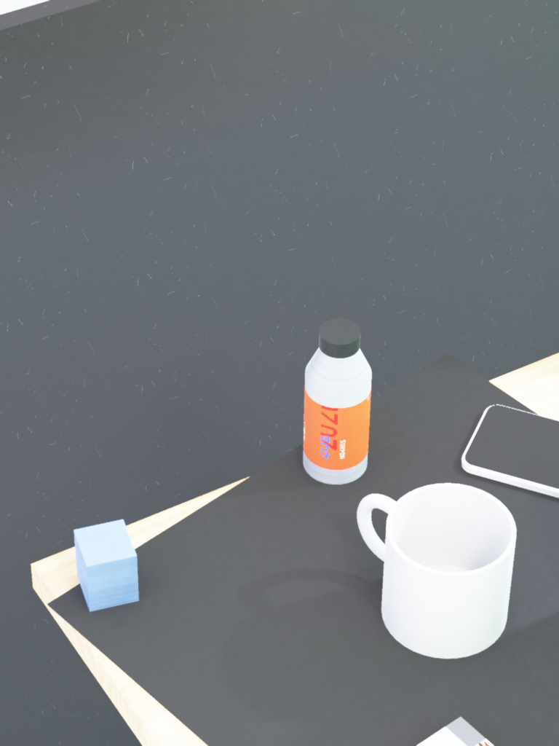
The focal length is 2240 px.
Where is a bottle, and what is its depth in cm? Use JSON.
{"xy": [337, 405], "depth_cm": 163.0}
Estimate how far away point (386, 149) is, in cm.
200.4
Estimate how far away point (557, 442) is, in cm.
170.8
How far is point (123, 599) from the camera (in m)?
1.58
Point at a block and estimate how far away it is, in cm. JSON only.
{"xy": [106, 565], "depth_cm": 155.8}
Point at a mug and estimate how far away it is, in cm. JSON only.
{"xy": [445, 544], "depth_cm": 160.1}
